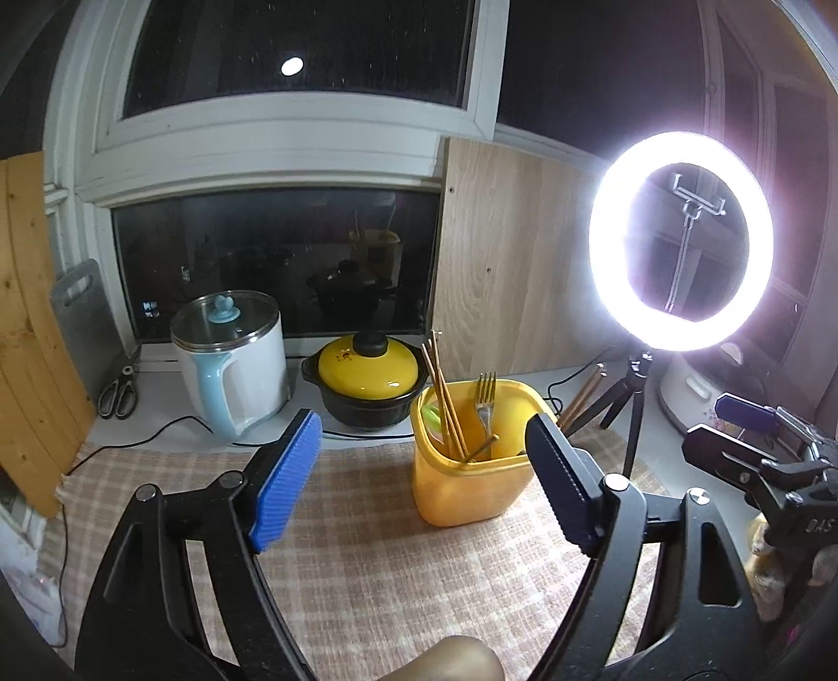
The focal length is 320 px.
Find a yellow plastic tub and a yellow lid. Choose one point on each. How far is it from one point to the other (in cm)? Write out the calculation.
Yellow plastic tub: at (452, 493), depth ≈ 27.8 cm
Yellow lid: at (367, 365), depth ≈ 42.9 cm
Offset in the image plane ≈ 14.7 cm
Depth offset = 42.9 − 27.8 = 15.1 cm
Total distance = √(offset in the image plane² + depth offset²) = √(14.7² + 15.1²) = 21.1 cm
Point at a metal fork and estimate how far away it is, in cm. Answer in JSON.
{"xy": [484, 393], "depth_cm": 35.8}
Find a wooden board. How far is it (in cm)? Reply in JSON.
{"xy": [516, 301], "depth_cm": 56.0}
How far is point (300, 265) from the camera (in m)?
0.540
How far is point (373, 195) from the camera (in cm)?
51.1
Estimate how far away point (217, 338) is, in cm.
35.0
